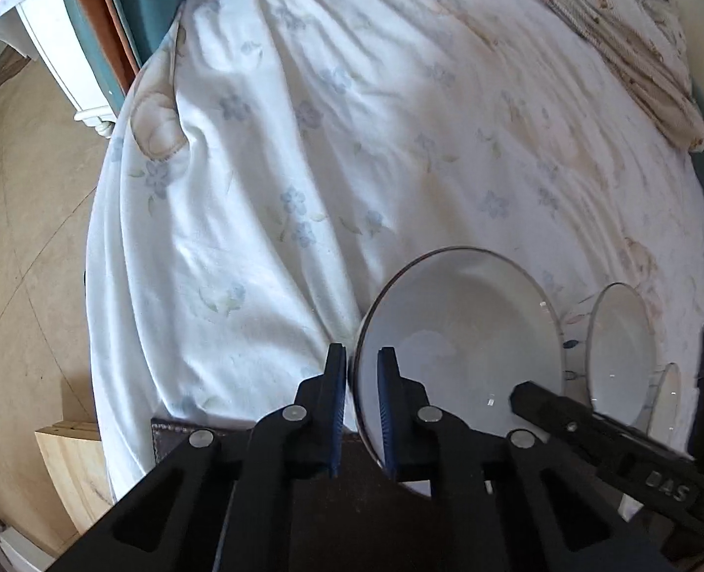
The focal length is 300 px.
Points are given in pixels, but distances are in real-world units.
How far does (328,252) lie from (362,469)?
0.119m

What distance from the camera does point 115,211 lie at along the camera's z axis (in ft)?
0.398

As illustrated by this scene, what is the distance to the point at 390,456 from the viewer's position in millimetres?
67

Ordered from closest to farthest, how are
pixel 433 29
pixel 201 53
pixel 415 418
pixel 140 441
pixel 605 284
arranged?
pixel 415 418
pixel 140 441
pixel 201 53
pixel 433 29
pixel 605 284

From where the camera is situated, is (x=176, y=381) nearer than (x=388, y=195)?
Yes

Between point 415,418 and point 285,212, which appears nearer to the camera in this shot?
point 415,418

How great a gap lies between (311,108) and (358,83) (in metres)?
0.044

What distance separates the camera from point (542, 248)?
0.200 metres

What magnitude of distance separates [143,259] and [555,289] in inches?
10.78

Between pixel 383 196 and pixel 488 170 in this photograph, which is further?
pixel 488 170

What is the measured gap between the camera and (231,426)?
13.3 centimetres

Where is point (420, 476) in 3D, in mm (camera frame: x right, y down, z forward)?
(16, 46, 62)

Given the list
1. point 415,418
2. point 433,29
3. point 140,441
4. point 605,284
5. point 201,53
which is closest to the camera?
point 415,418

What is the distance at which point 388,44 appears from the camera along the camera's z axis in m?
0.179

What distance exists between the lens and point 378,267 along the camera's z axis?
164 millimetres

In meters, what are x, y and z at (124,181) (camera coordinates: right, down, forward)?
(-0.123, -0.055, 0.122)

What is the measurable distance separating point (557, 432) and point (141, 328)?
0.207m

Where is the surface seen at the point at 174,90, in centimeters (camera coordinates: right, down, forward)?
(-11.2, -12.0, 13.6)

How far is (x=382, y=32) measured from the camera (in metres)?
0.178

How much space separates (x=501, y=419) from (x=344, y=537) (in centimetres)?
11.5

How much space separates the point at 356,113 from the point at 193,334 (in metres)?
0.162

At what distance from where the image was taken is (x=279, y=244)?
0.482 ft

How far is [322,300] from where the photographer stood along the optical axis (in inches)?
5.85
